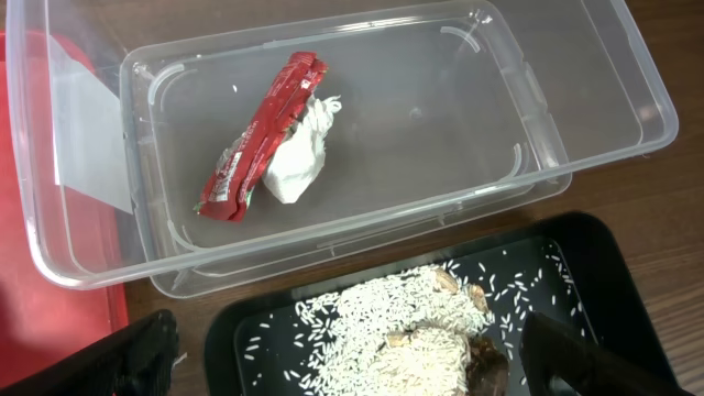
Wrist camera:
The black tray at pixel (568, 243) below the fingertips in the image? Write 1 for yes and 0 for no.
0.
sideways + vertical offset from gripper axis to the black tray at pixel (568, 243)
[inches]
Move 6.4 inches right and 2.7 inches down.
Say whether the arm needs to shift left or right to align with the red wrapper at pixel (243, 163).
For the red wrapper at pixel (243, 163), it's left.
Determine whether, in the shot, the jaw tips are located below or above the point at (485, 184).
The jaw tips appear below the point at (485, 184) in the shot.
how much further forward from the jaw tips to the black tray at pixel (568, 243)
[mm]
It's 154 millimeters.
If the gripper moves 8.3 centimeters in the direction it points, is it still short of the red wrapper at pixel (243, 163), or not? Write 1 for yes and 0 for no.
1
